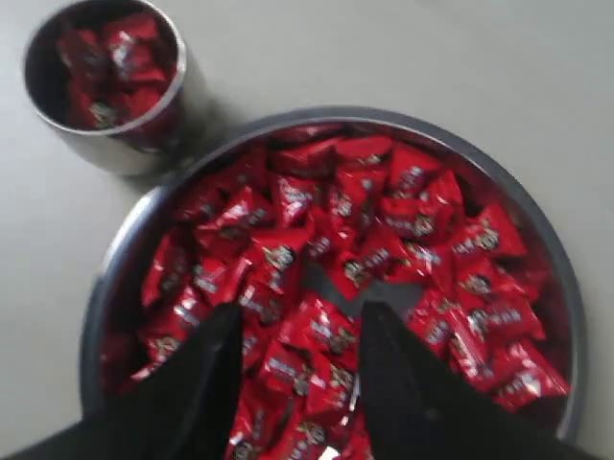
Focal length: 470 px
tool tip to the bowl seen at (113, 311) along axis: 4 inches
left or right from the fingertips to the cup seen at (137, 148): left
the red candy seen at (414, 167) distance (gripper tips): 6 inches
the cup seen at (137, 148) forward distance from tips along the gripper's pointing direction: 4 inches
TCP lateral offset to the bowl seen at (113, 311): left 3 inches
vertical fingertip jog to the cup seen at (137, 148) in wrist frame: up 1 inch
